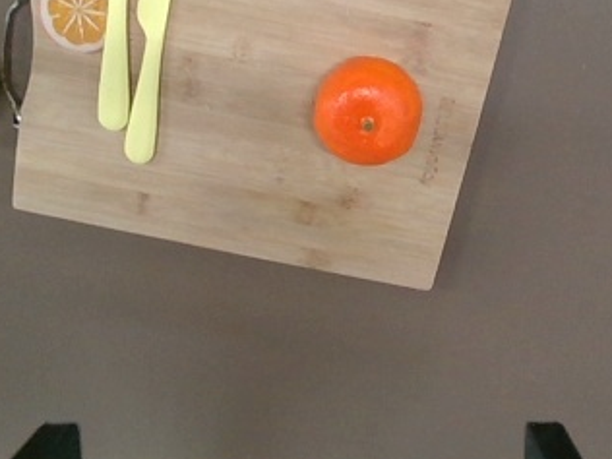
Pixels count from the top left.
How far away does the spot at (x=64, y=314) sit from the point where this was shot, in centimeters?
62.5 cm
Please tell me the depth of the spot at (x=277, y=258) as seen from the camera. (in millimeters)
588 mm
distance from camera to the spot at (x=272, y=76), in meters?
0.534 m
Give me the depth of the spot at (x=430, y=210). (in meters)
0.568 m
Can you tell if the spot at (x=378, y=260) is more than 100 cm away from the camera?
No
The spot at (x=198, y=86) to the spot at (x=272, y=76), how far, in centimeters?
5.4 cm
